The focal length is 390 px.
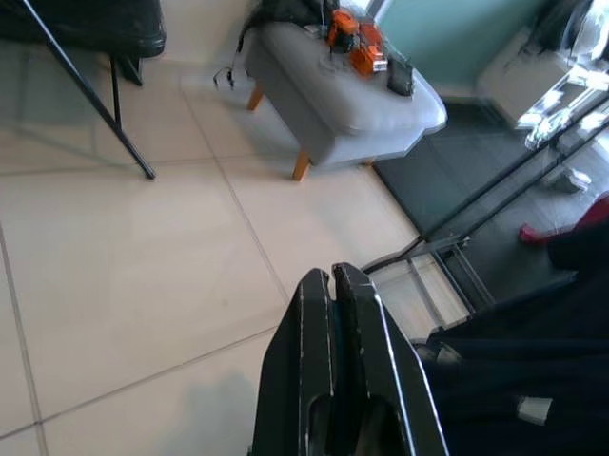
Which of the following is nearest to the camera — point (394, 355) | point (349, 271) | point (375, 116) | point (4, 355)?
point (394, 355)

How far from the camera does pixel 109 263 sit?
2.788 ft

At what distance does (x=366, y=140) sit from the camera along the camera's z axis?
3.653 ft

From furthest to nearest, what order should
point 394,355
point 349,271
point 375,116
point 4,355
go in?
point 375,116 > point 4,355 > point 349,271 > point 394,355

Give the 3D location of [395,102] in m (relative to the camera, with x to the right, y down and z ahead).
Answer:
(0.258, -0.366, 1.134)

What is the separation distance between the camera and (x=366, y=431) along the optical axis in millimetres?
66

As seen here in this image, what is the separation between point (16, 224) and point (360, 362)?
0.98 m

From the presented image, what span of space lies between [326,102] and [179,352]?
708 mm

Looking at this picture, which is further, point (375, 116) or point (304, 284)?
point (375, 116)

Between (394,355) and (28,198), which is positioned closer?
(394,355)

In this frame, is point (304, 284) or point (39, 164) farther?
point (39, 164)

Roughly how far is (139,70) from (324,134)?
0.66 metres

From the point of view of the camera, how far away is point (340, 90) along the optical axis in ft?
3.37

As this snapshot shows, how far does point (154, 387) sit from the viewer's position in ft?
2.47

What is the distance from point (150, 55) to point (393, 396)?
0.92m

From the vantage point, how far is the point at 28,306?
744mm

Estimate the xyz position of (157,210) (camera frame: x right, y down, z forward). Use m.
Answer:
(-0.380, -0.040, 0.978)

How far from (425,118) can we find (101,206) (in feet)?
3.14

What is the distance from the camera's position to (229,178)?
1158 millimetres

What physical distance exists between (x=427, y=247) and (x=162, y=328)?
0.76m

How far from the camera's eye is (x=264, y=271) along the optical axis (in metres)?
1.01

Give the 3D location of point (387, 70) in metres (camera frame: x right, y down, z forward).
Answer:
(0.251, -0.488, 1.206)

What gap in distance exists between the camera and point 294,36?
3.600 ft
